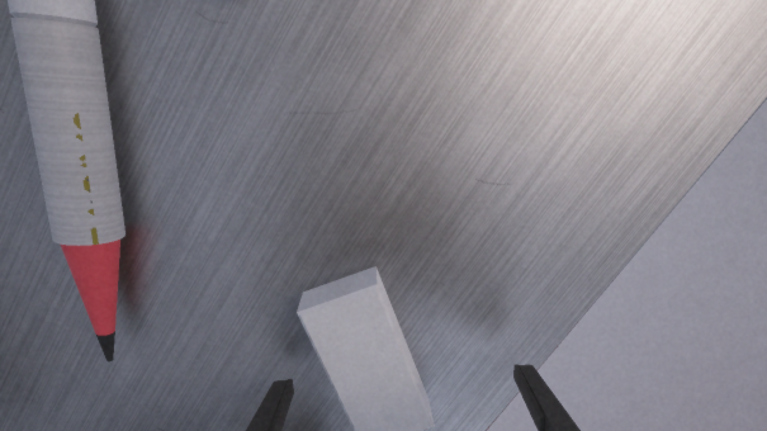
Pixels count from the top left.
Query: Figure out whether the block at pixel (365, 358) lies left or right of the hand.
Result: It's left for the block at pixel (365, 358).
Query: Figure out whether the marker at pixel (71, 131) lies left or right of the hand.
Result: It's left for the marker at pixel (71, 131).
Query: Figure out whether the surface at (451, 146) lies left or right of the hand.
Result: It's right for the surface at (451, 146).
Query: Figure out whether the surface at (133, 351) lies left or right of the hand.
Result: It's left for the surface at (133, 351).
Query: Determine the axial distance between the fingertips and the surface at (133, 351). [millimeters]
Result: About 9 mm.
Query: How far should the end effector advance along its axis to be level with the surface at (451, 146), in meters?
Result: 0.012 m or so.
